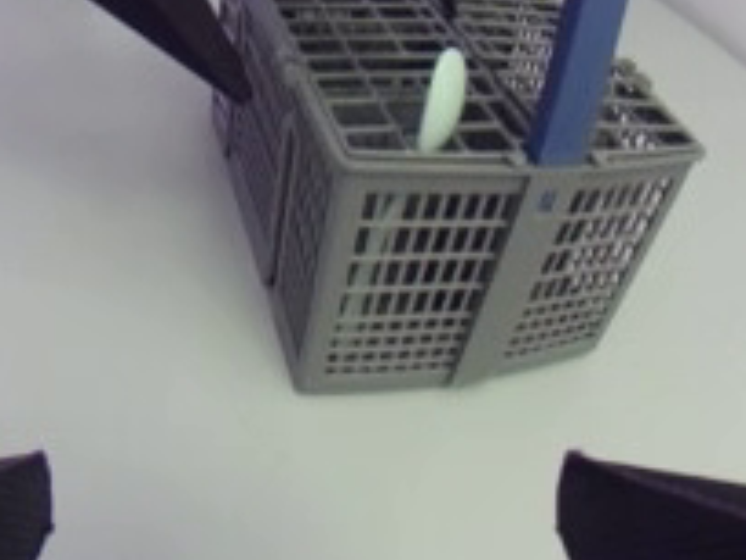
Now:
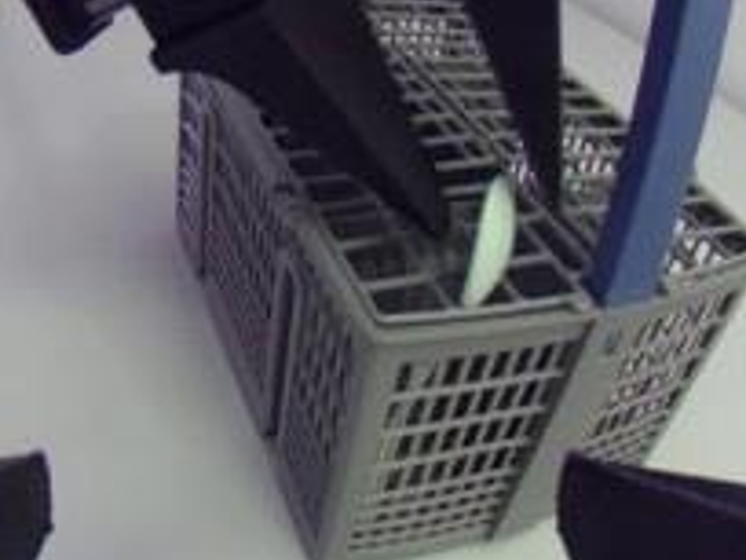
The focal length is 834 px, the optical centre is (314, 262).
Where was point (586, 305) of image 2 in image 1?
[522, 161]
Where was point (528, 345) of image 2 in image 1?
[475, 192]
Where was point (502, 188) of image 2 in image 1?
[453, 57]
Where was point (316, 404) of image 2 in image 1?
[306, 240]
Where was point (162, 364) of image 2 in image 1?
[186, 223]
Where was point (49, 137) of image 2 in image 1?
[103, 37]
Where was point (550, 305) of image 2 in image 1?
[492, 158]
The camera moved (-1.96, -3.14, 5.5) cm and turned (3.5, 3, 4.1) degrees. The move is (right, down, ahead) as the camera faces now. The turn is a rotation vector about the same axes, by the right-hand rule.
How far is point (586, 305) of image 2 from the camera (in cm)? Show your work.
Same point in image 1: (522, 161)
Lens distortion: too large to triangulate
Depth ≈ 20.7 cm
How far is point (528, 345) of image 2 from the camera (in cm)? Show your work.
Same point in image 1: (475, 192)
Lens distortion: small
Without the rotation = (475, 192) rotated by (-3.5, -3, -4.1) degrees = (426, 234)
Shift in y = 234 - 345 = -111 px
Pixels from centre = 234 - 262 = -28 px
Depth = (focal length * move down - pixels from centre * move ahead) / shift = (834 * (-3.14) - (-28) * 5.5) / (-111) = (-2618.76 - (-154)) / (-111) = -2464.76 / (-111) = 22.2 cm
